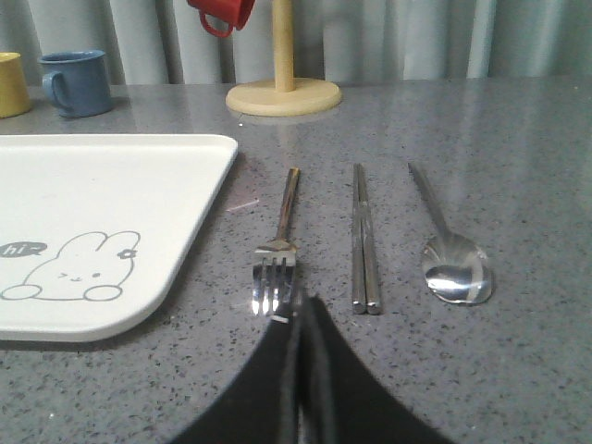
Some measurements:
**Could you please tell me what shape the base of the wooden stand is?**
Round, like a disc

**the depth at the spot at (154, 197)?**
Relative to the camera, the spot at (154, 197) sits at a depth of 0.352 meters.

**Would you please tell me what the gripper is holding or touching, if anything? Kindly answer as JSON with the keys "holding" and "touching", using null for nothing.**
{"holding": null, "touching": null}

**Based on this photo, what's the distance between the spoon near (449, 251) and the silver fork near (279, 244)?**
Between the spoon near (449, 251) and the silver fork near (279, 244), the distance is 0.101 meters.

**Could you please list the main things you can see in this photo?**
White tray, fork, chopsticks, spoon, mugs, wooden stand

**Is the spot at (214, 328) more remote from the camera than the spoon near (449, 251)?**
Nope.

